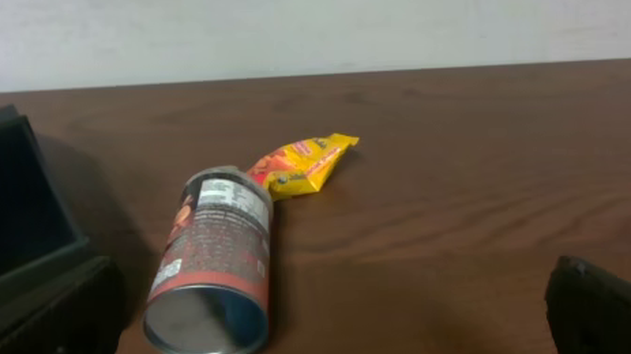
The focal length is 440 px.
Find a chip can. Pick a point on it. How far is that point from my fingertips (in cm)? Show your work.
Where the fingertips would meet: at (328, 291), depth: about 9.5 cm
Chip can: at (205, 319), depth: about 23.3 cm
Forward = object depth - fingertip depth = 23.3 - 9.5 = 13.8 cm
Right of the fingertips: about -6.6 cm
Down from the fingertips: about 6.6 cm
Total distance = sqrt(forward^2 + right^2 + down^2) = sqrt(13.8^2 + (-6.6)^2 + 6.6^2) = 16.7 cm
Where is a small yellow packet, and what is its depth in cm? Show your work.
Location: (293, 170)
Edge pixels: (298, 141), (313, 192)
Size in pixels = sqrt((313 - 298)^2 + (192 - 141)^2) = 53 px
Real size: about 4.8 cm
Distance = focal length * real size / size in pixels = 440 * 4.8 / 53 = 39.8 cm
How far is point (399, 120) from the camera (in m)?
0.499
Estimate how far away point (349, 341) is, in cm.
26.7
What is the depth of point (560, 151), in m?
0.440
